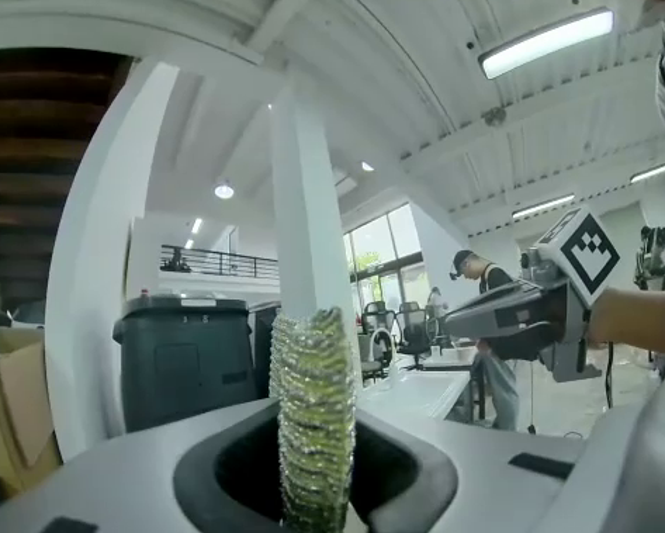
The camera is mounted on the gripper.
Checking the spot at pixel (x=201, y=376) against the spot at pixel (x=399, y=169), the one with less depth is the spot at pixel (x=201, y=376).
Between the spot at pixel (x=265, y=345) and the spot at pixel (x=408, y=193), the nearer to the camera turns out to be the spot at pixel (x=265, y=345).
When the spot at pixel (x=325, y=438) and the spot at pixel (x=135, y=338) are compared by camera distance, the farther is the spot at pixel (x=135, y=338).
